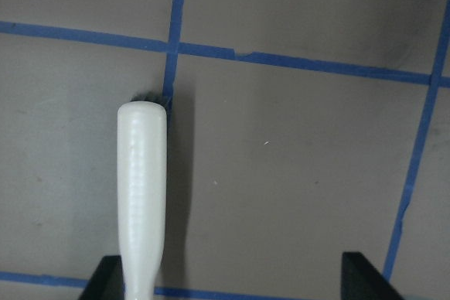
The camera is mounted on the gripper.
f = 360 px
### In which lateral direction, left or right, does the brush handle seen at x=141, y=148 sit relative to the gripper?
Left

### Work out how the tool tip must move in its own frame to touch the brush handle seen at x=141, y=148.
Left: 2.4 inches, up: 1.4 inches, forward: 4.8 inches

